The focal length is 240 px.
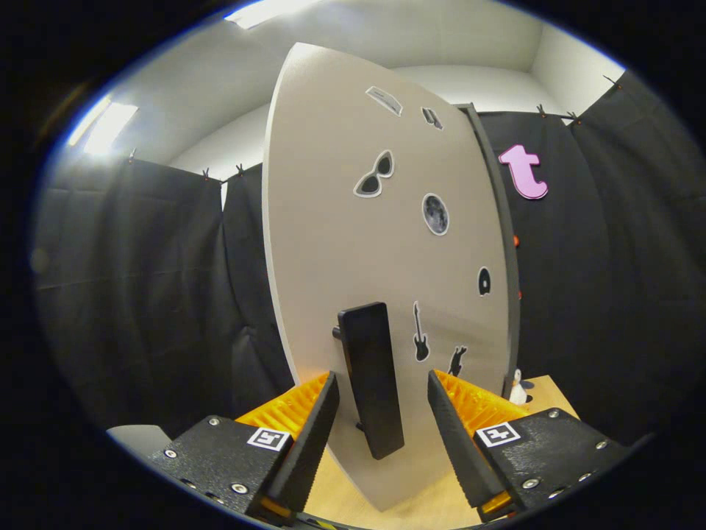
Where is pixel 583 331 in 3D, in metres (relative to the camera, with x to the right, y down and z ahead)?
(0.941, 0.310, 0.613)

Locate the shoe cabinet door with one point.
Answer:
(347, 221)

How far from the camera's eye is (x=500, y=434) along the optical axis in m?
0.053

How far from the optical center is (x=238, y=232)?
1181 mm

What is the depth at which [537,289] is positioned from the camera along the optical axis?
29.23 inches

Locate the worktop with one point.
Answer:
[421, 508]

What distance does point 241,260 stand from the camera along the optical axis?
1149 millimetres

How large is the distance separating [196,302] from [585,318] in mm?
1708

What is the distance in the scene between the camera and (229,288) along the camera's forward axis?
1.117 meters

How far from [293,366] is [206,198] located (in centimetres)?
139.7

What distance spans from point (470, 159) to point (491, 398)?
13.78 inches

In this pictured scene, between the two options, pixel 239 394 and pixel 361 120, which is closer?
pixel 361 120

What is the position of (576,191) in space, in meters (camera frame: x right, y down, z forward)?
(0.910, -0.375, 0.629)

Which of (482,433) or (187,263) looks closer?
(482,433)

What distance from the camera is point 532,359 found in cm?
72.8

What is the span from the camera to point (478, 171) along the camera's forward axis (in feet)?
1.010

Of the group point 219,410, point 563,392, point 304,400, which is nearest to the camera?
point 304,400

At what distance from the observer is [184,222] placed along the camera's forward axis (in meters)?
0.995

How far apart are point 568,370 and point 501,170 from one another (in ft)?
3.441
